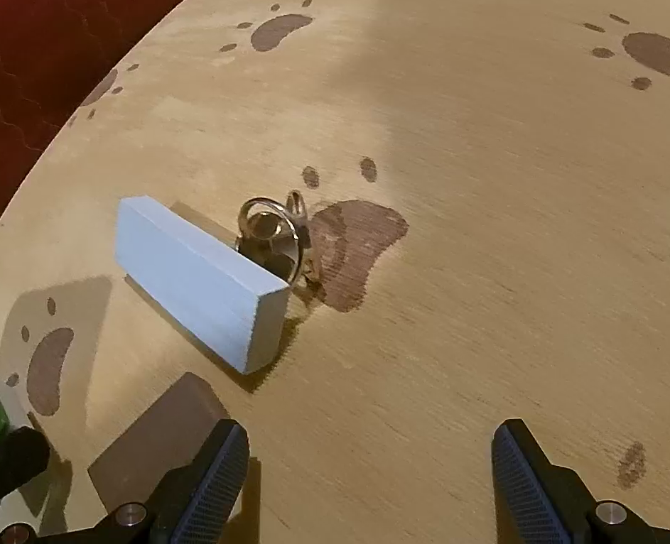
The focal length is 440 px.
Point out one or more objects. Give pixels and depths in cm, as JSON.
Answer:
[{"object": "white block", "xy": [201, 280], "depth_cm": 13.9}, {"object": "brown block", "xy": [158, 444], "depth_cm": 12.7}, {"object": "table", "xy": [585, 238], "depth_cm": 13.2}]

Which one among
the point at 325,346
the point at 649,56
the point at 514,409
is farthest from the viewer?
the point at 649,56

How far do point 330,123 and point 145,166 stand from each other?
10.4cm

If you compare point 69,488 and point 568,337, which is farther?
point 69,488

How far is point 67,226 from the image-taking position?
0.219 metres

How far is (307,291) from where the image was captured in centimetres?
15.3

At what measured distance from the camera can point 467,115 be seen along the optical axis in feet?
0.556

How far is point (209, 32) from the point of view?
0.899 ft

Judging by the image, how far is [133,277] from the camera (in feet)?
0.544

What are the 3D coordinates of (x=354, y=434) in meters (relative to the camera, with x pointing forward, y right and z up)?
(0.125, 0.006, -0.049)

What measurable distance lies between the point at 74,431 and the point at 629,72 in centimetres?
30.0

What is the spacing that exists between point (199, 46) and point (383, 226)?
8.34 inches

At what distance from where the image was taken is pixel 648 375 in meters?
0.106

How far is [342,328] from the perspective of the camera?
142 millimetres

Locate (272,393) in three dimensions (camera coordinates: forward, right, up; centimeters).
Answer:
(13.9, -2.1, -3.9)

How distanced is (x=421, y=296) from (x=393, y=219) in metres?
0.032

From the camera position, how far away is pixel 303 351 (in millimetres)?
143

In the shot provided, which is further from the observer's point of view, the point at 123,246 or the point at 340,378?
the point at 123,246
